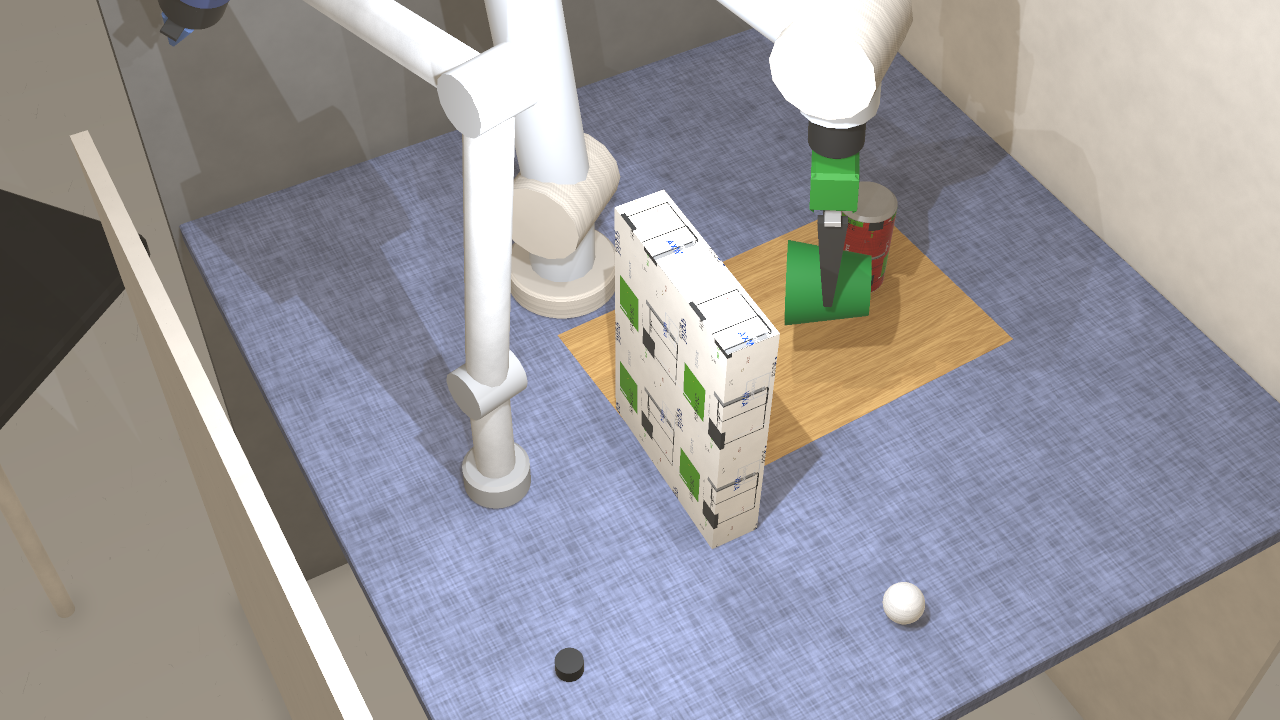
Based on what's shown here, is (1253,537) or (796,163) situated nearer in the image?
(1253,537)

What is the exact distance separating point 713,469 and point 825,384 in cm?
27.7

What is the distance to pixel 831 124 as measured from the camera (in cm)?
133.8

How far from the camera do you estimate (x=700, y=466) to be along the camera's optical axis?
1.42 m

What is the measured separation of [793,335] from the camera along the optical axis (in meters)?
1.66

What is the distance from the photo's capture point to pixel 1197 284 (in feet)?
5.45

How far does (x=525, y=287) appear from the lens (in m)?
1.66

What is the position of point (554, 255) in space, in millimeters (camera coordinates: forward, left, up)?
(1610, 93, 113)

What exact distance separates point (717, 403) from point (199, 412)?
48.6 cm

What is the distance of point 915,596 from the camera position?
1398 millimetres

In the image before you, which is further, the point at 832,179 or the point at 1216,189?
the point at 1216,189

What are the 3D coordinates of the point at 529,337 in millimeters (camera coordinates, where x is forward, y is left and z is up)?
(1660, 123, 25)

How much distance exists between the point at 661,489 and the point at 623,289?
224 mm

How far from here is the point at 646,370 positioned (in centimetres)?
145.7

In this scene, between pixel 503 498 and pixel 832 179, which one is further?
pixel 503 498

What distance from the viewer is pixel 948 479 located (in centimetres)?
153.5

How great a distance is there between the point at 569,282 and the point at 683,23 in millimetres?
486
